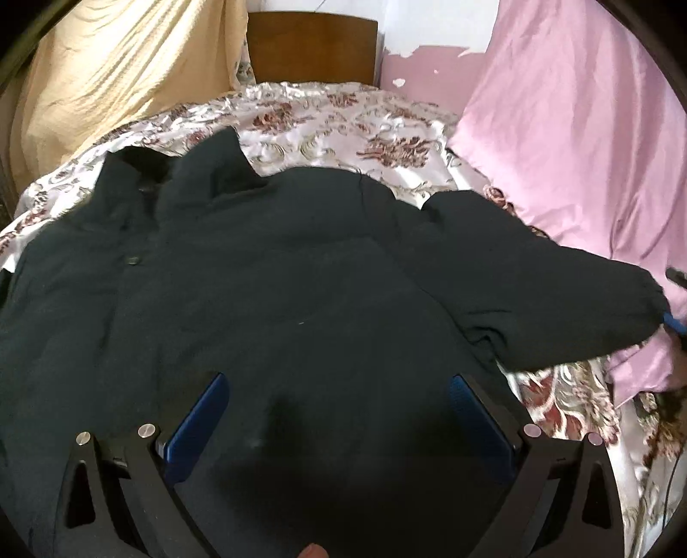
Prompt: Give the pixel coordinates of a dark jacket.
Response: (257, 309)

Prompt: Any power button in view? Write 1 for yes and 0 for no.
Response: 0

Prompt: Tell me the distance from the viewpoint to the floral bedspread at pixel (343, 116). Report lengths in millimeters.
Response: 590 mm

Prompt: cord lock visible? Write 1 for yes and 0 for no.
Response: 0

